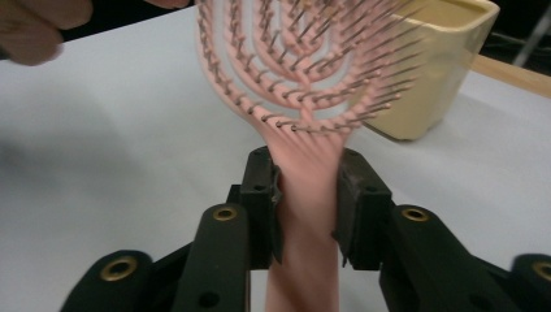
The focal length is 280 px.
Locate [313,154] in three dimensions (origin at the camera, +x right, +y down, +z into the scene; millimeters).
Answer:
(12, -1, 90)

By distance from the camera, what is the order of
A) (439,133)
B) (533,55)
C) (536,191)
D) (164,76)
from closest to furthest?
(536,191) → (439,133) → (164,76) → (533,55)

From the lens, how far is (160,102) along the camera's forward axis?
1.062ft

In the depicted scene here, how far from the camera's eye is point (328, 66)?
84 mm

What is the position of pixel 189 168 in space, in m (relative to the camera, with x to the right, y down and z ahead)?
(-0.077, 0.011, 0.253)

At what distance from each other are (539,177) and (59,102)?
491mm

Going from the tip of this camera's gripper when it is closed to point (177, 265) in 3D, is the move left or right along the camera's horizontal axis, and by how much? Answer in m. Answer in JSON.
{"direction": "left", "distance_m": 0.032}

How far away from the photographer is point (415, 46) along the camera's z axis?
0.205 meters

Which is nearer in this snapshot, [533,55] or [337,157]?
[337,157]

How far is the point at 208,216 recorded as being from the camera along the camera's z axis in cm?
7.0

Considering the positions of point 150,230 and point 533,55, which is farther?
point 533,55

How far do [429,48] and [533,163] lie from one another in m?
0.151

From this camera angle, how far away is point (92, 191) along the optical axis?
23.7 centimetres

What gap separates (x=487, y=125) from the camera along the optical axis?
0.283 metres

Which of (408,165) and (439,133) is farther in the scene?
(439,133)

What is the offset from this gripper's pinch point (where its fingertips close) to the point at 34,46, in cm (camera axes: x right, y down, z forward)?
(-11.4, -5.4, 1.0)

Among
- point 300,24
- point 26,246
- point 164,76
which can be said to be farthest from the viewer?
point 164,76

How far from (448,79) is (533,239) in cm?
12.9

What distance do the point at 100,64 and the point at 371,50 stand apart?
41.9 centimetres

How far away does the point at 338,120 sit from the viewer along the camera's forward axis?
8.8cm

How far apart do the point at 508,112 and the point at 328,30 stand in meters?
0.316

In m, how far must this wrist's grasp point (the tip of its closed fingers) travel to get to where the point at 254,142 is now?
0.166

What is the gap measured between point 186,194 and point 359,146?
16.2cm

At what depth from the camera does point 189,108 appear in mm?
314

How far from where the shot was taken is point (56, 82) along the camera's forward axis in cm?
35.8

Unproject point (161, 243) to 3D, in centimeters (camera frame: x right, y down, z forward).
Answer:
(-8.2, 6.4, 20.3)

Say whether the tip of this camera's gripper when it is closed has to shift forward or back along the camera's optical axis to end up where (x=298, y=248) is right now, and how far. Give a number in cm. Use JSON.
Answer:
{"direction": "back", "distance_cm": 2.3}
